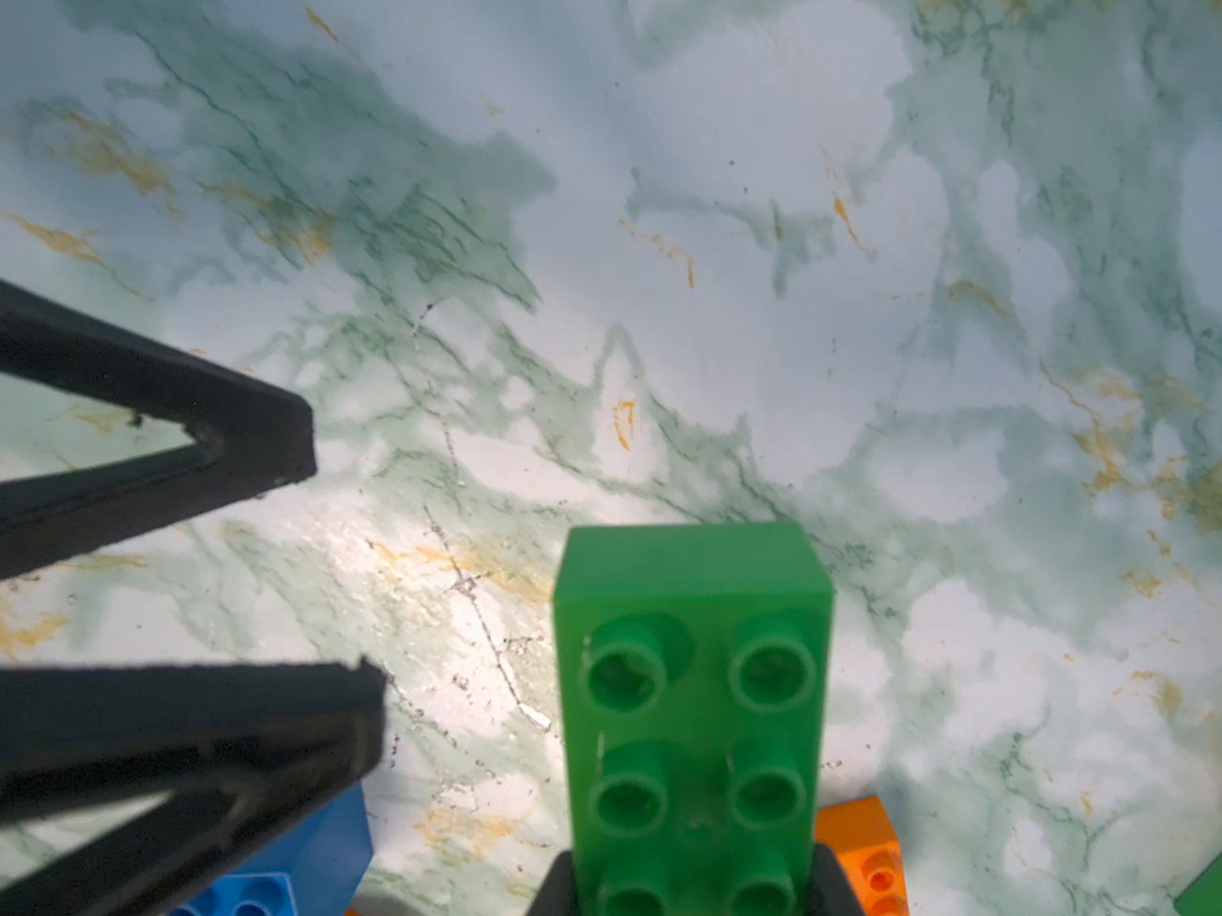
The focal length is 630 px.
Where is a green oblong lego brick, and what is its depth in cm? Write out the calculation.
Location: (690, 757)
Edges: (568, 776), (818, 771)
Span in the image = √((818 - 568)² + (776 - 771)²) = 250 px
True span ≈ 3.0 cm
Distance = focal length · true span / span in the image = 630 · 3.0 / 250 = 7.6 cm
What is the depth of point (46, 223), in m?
0.15
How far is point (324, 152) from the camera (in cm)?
14.6
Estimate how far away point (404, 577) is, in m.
0.17
